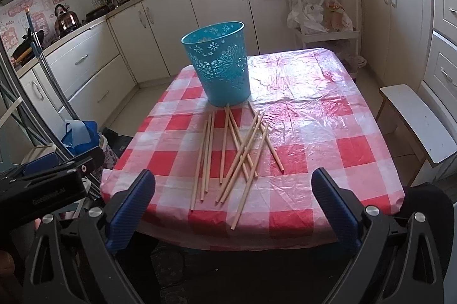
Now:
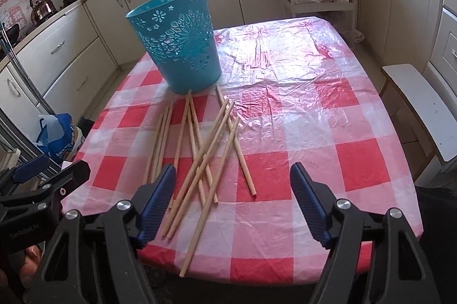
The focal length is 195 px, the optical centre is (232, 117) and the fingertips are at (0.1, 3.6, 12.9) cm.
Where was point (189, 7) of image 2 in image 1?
[235, 42]
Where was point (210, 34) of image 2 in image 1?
[245, 62]
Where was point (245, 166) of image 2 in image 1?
[275, 153]
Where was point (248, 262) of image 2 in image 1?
[282, 214]
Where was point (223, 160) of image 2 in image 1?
[259, 151]
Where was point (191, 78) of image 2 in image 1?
[230, 94]
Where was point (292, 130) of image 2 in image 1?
[306, 131]
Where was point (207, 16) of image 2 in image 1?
[245, 49]
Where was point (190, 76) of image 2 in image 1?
[229, 93]
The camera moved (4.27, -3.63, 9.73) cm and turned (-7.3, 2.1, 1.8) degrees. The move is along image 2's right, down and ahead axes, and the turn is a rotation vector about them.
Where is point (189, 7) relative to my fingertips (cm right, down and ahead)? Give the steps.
Match in image 1: (235, 42)
Lens distortion: too large to triangulate
Depth by eye ≈ 21.6 cm
Right of the camera ≈ -5.6 cm
Down from the camera ≈ -14.1 cm
Offset = (right, down, depth) - fingertips = (-5.6, -14.1, 21.6) - (0.1, 3.6, 12.9) = (-5.7, -17.7, 8.7) cm
Would closing now pinch that exact spot? no
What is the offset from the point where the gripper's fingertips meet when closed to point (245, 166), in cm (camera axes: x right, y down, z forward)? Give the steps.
Match in image 1: (275, 153)
Lens distortion: small
With the camera's turn undone = (275, 153) rotated by (7.3, -2.1, -1.8) degrees = (268, 126)
Parallax in y = 126 - 166 = -40 px
Pixels from centre = 126 - 117 = 9 px
Depth = (focal length * move down - pixels from centre * move ahead) / parallax = (195 * (-3.63) - 9 * 9.73) / (-40) = (-707.85 - 87.57) / (-40) = -795.42 / (-40) = 19.9 cm
Right of the camera = (x - centre x) * depth / focal length = (245 - 232) * 19.9 / 195 = 1.3 cm
Down from the camera = (y - centre y) * depth / focal length = (166 - 117) * 19.9 / 195 = 5.0 cm
Offset = (right, down, depth) - fingertips = (1.3, 5.0, 19.9) - (0.1, 3.6, 12.9) = (1.2, 1.4, 7.0) cm
Would closing now pinch that exact spot? no
